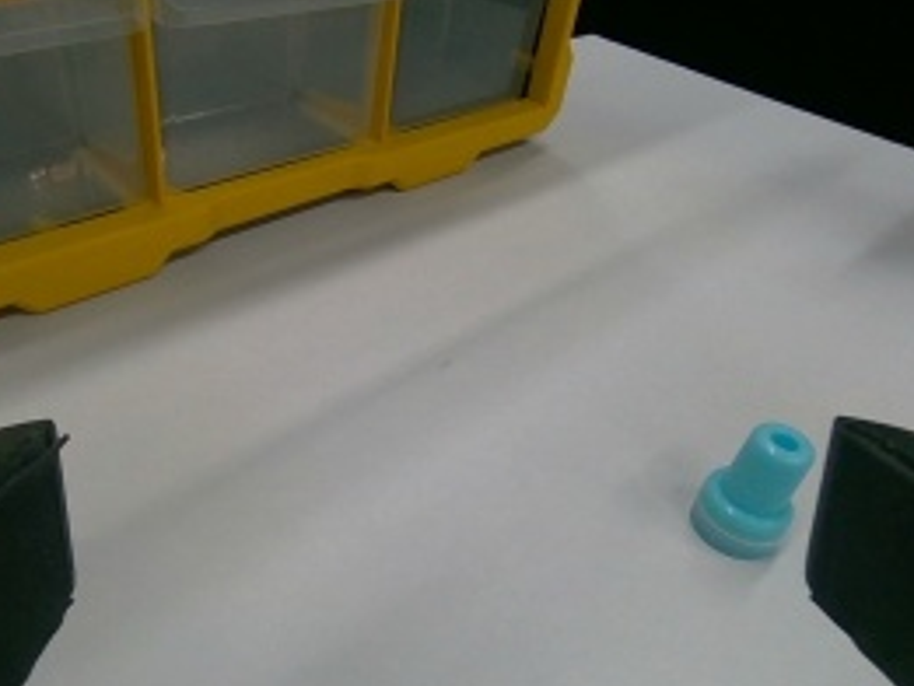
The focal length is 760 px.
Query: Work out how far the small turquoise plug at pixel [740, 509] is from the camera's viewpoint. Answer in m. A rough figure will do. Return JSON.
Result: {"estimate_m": 0.22}
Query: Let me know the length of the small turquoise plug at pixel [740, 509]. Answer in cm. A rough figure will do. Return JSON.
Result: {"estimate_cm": 4}
